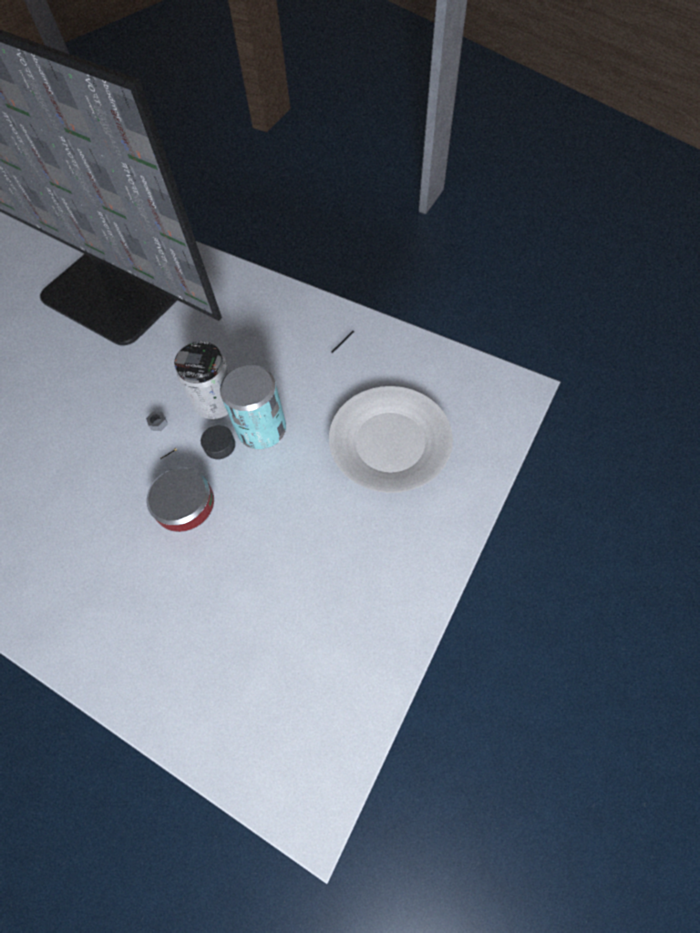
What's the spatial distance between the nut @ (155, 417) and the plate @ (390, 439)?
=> The straight-line distance between the nut @ (155, 417) and the plate @ (390, 439) is 0.356 meters.
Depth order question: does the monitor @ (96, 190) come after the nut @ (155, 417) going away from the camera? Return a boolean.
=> false
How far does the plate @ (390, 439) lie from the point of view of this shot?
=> The camera sees the plate @ (390, 439) at a depth of 0.792 meters.
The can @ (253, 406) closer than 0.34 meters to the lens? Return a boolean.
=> false
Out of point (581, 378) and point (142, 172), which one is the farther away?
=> Between point (581, 378) and point (142, 172), the greater distance from the camera belongs to point (581, 378).
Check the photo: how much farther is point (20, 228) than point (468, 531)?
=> The depth offset of point (20, 228) relative to point (468, 531) is 0.320 meters.
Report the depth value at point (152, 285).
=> The distance between the lens and point (152, 285) is 0.841 meters.
